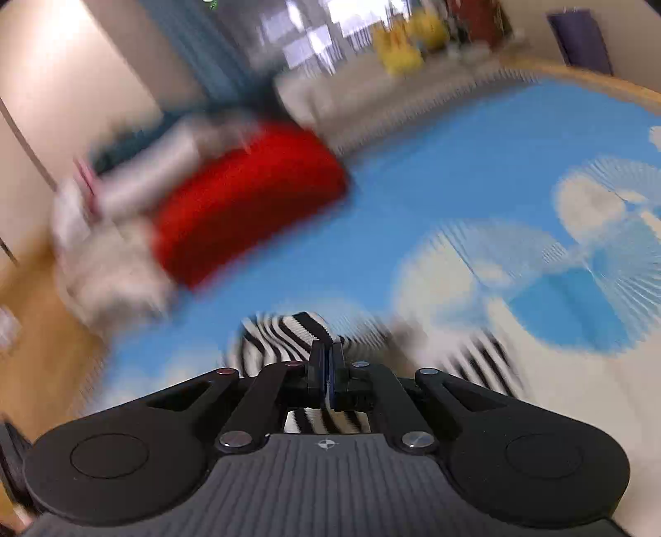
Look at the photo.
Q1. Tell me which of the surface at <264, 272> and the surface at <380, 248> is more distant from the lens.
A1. The more distant is the surface at <264, 272>.

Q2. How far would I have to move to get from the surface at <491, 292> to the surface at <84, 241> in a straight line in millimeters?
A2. 1173 mm or so.

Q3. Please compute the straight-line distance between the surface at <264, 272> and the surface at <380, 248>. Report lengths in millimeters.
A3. They're about 335 mm apart.

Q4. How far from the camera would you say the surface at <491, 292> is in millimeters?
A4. 369 mm or so.

